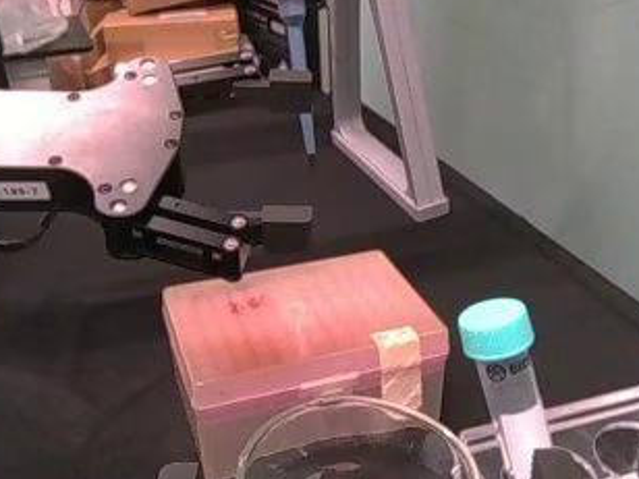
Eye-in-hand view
<question>Say which is nearer to the lens: the spot at pixel (146, 67) or the spot at pixel (121, 291). Tell me briefly.</question>
<answer>I'd say the spot at pixel (146, 67).</answer>
<question>From the camera, how far is the spot at pixel (285, 158)? Tell me briefly.</question>
<answer>The spot at pixel (285, 158) sits about 26.6 inches away.</answer>
<question>Which object has the greater depth, the spot at pixel (61, 336) or the spot at pixel (243, 129)? Tell me briefly.</question>
<answer>That would be the spot at pixel (243, 129).</answer>
